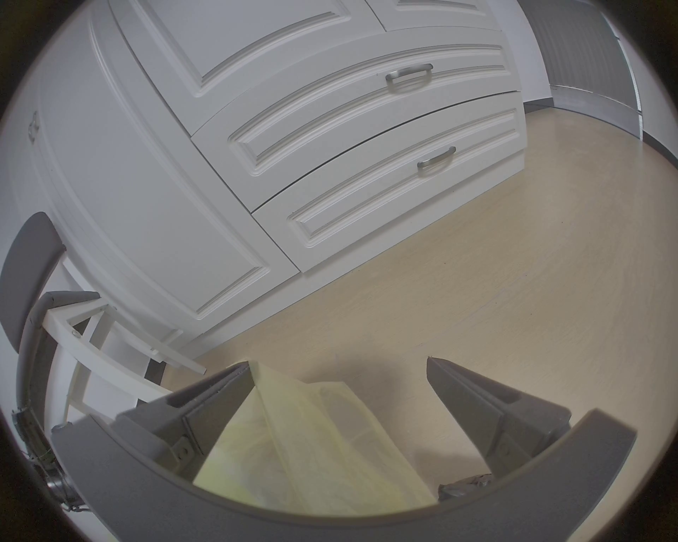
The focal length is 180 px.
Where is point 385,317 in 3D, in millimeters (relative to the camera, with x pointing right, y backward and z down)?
(92, -349, 90)

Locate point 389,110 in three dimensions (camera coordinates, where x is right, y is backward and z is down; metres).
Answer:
(0.093, -0.263, -0.295)

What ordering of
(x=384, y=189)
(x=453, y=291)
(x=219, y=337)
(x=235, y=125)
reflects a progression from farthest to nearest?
1. (x=219, y=337)
2. (x=384, y=189)
3. (x=453, y=291)
4. (x=235, y=125)

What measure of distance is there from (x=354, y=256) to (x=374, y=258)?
2.25 inches

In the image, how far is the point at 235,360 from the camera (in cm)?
46.9

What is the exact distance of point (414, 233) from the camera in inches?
17.98

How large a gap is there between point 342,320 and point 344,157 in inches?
12.97

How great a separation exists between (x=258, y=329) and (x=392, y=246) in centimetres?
45.5

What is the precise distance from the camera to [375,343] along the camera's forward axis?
321 mm

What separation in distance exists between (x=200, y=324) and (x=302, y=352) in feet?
1.152

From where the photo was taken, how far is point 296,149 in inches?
10.93

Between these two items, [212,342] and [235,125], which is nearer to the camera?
[235,125]

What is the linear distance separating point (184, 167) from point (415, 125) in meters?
0.446

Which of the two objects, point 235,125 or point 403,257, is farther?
point 403,257

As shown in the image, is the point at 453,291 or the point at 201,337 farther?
the point at 201,337

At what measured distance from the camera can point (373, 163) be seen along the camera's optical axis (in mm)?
323

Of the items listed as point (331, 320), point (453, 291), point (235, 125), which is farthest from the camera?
point (331, 320)

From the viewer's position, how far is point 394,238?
452 mm

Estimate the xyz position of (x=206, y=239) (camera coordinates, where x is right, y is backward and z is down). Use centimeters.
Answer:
(-27.9, -33.1, -6.8)

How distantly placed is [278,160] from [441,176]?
355mm

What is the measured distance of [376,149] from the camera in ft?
1.005

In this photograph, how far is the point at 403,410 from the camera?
0.224 m

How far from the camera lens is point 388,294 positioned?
0.380m
